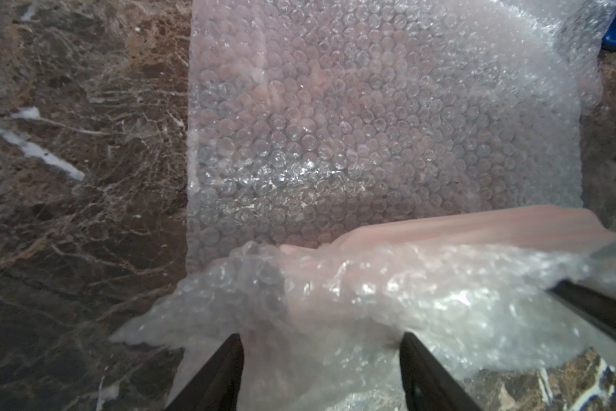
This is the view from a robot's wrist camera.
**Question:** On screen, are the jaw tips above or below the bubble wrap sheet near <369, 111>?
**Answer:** Below

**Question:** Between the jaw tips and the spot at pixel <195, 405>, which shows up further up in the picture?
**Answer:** The jaw tips

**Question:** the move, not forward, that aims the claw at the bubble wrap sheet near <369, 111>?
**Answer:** Right: 3.5 cm, then up: 6.9 cm

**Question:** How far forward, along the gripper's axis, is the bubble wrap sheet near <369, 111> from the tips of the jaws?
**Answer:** 11.7 cm

